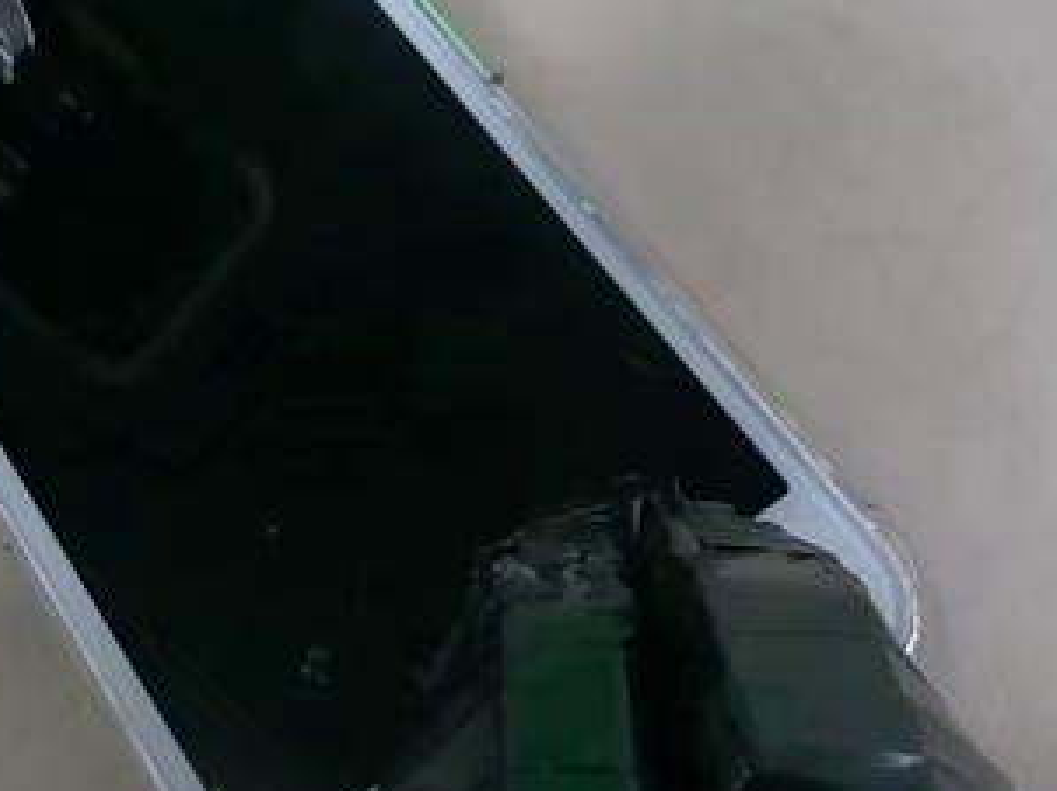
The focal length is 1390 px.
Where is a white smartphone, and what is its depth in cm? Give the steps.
Pixel: (264, 316)
Edges: (0, 513), (558, 164)
Span in the image = √((558 - 0)² + (513 - 164)²) = 658 px
True span ≈ 6.0 cm
Depth = focal length × true span / span in the image = 1390 × 6.0 / 658 = 12.7 cm
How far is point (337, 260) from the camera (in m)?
0.13
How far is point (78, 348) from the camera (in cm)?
12.4
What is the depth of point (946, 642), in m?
0.12
